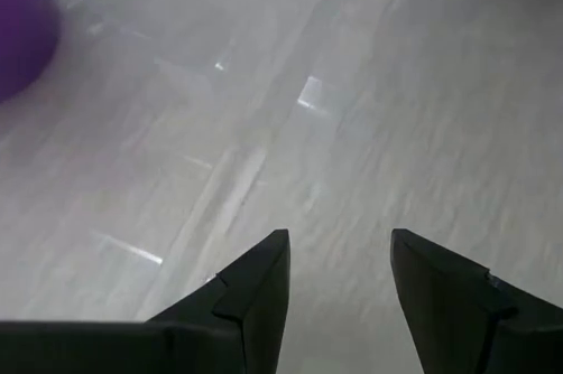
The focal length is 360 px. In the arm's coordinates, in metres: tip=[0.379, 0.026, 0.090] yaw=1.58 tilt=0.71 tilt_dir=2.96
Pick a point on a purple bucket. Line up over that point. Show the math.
Purple bucket: pixel (1, 15)
Going straight down, the gripper lands at: (299, 280)
Error right in the picture ≈ -0.146 m
Error up in the picture ≈ 0.112 m
Picture right, in the arm's axes = (cos(yaw), sin(yaw)) = (cos(1.58), sin(1.58)) = (-0.009, 1.000)
Picture up, in the arm's axes = (-sin(yaw), cos(yaw)) = (-1.000, -0.009)
Move = error right * picture right + error up * picture up = -0.146 * (-0.009, 1.000) + 0.112 * (-1.000, -0.009) = (-0.111, -0.147) m
Target = tip + move = (0.379, 0.026) + (-0.111, -0.147) = (0.268, -0.121) m
Length of the move = sqrt((-0.111)^2 + (-0.147)^2) = 0.184 m
Lined up before moving (within 0.02 m)? 0.184 >= 0.02, so no
